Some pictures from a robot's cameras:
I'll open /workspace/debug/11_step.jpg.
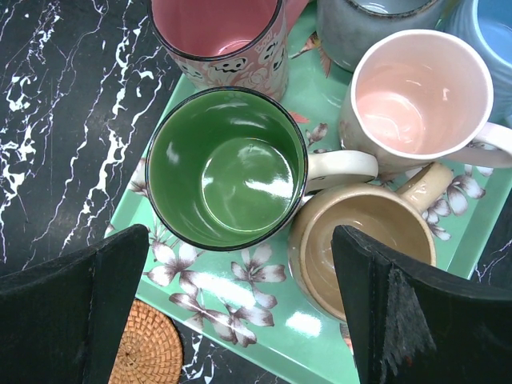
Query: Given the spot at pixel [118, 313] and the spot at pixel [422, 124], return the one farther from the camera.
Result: The spot at pixel [422, 124]
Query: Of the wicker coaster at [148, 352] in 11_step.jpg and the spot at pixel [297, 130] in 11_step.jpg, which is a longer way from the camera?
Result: The wicker coaster at [148, 352] in 11_step.jpg
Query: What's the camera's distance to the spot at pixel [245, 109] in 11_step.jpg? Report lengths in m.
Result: 0.216 metres
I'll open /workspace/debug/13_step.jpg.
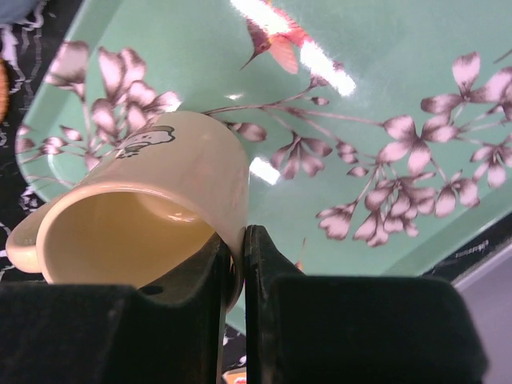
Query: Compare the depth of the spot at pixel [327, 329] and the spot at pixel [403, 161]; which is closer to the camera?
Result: The spot at pixel [327, 329]
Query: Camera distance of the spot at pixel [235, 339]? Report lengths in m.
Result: 0.328 metres
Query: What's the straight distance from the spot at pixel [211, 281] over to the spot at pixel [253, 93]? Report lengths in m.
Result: 0.166 metres
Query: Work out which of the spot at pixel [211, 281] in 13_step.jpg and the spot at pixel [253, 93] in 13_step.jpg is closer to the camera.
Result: The spot at pixel [211, 281] in 13_step.jpg
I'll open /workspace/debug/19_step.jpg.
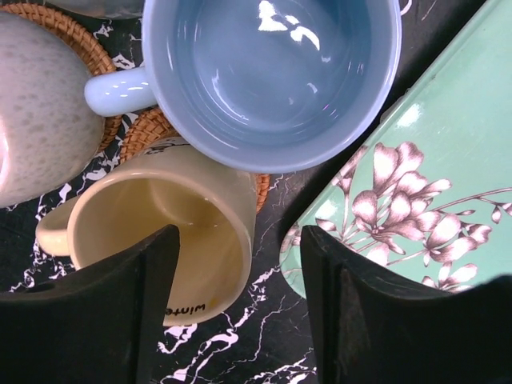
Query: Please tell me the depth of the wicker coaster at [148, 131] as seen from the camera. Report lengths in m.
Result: 0.212 metres
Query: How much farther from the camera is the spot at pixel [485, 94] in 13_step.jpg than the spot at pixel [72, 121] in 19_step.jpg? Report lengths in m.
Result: 0.055 metres
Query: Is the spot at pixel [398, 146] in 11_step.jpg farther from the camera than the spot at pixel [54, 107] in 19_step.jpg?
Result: Yes
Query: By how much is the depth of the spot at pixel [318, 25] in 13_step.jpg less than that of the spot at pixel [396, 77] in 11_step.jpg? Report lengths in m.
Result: 0.057 metres
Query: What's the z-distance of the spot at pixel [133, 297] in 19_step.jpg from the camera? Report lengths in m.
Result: 0.093 metres
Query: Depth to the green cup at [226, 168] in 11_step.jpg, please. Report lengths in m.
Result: 0.290 metres
